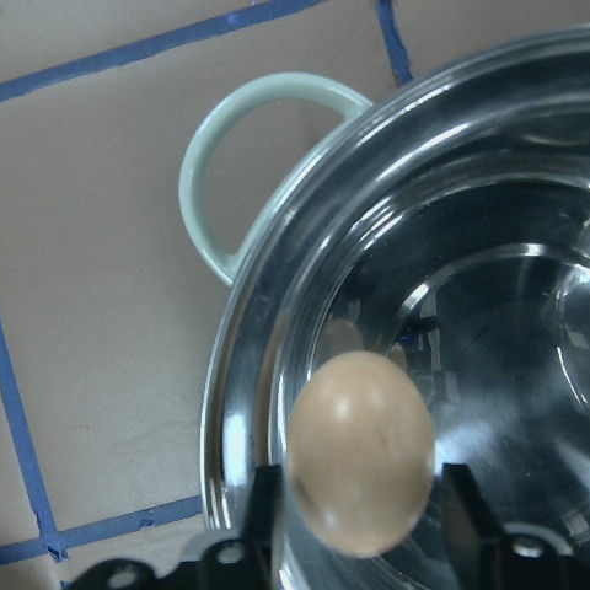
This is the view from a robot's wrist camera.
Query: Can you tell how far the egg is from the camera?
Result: 0.145 m
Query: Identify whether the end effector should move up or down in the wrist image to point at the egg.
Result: up
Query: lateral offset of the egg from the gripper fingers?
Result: left 0.002 m
